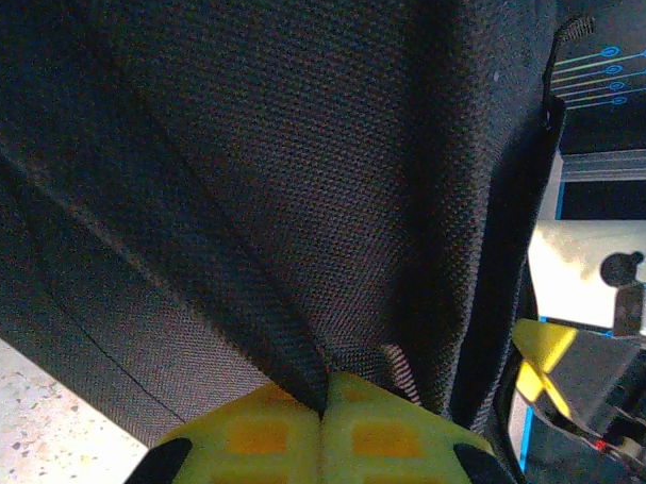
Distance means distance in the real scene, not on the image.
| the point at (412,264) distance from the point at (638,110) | 69.2 cm |
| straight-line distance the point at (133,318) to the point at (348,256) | 6.4 cm |
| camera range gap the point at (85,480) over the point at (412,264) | 6.4 cm |
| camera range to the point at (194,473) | 5.6 cm |
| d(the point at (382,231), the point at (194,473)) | 5.9 cm |
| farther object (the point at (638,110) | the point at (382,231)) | The point at (638,110) |
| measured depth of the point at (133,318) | 11.3 cm |
